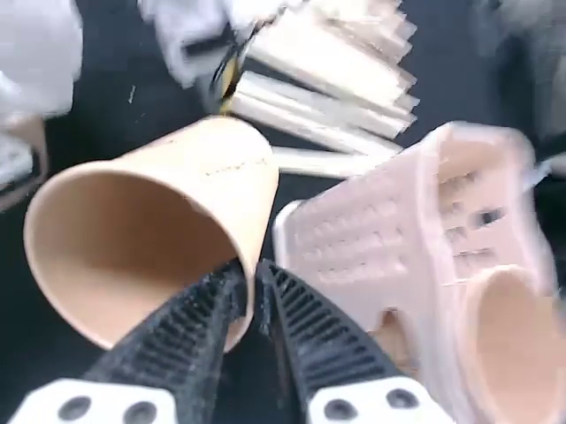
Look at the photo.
Query: From where the camera stands, is the surface at (40, 357) or the surface at (214, 335) closer?
A) the surface at (40, 357)
B) the surface at (214, 335)
Result: B)
Query: farther from camera: the surface at (245, 58) or the surface at (531, 370)?
A) the surface at (531, 370)
B) the surface at (245, 58)
Result: B)
Query: What's the z-distance of the surface at (334, 382) from the camera?
A) 8.4 centimeters
B) 5.8 centimeters
Result: A)
Query: Which is farther from the spot the photo was taken from, the surface at (465, 50) or the surface at (254, 336)?
A) the surface at (254, 336)
B) the surface at (465, 50)
Result: B)
